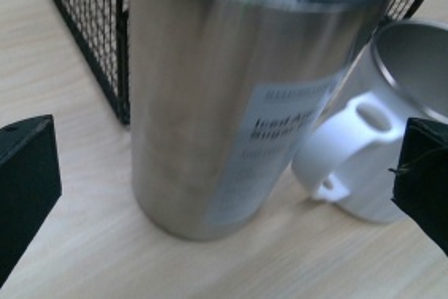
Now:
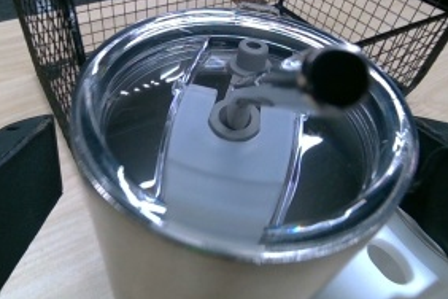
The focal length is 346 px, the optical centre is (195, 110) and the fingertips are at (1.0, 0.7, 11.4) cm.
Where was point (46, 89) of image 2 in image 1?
[57, 2]
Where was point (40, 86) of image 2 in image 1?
out of view
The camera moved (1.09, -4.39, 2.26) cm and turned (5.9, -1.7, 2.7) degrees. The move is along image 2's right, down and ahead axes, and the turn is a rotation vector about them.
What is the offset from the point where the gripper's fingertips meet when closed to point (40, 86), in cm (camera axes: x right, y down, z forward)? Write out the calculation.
Same point in image 1: out of view, so can't triangulate
Depth ≈ 33.0 cm
Right of the camera = (x - centre x) × depth / focal length = (40 - 195) × 33.0 / 346 = -14.8 cm
Down from the camera = (y - centre y) × depth / focal length = (86 - 110) × 33.0 / 346 = -2.3 cm
From the fingertips = (right, down, depth) - fingertips = (-14.8, -2.3, 33.0) - (1.0, 0.7, 11.4) = (-15.8, -3.0, 21.6) cm
Between the fingers? no
